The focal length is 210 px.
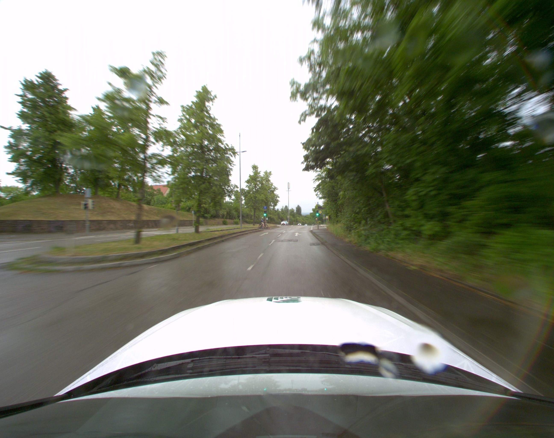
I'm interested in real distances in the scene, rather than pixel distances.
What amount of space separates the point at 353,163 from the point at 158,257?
8.32 metres

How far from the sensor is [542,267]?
125 inches

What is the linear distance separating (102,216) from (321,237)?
25648 millimetres

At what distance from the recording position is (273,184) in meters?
44.7

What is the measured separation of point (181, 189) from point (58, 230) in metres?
15.2

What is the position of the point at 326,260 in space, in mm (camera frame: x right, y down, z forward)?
(1595, 1485, 7242)

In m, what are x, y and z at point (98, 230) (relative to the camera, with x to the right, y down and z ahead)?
(-19.18, 1.36, 21.77)

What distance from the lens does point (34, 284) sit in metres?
4.63

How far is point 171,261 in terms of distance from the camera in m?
7.54

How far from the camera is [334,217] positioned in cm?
2517

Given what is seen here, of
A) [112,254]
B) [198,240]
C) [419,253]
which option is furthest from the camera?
[198,240]

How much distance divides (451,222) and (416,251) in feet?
6.12

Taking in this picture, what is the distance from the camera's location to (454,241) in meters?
5.12

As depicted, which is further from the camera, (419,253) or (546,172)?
(419,253)

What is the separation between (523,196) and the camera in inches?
161

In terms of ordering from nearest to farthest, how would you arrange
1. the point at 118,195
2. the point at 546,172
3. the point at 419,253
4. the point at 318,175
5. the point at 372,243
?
1. the point at 546,172
2. the point at 419,253
3. the point at 372,243
4. the point at 318,175
5. the point at 118,195

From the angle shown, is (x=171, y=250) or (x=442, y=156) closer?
(x=442, y=156)

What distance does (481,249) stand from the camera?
14.5 feet

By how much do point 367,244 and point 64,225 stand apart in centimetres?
2637

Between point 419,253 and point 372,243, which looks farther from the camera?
point 372,243

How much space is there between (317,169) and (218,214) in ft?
154

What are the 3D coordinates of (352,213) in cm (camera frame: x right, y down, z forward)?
(523, -33, 1500)

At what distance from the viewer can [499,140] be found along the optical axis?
17.4ft
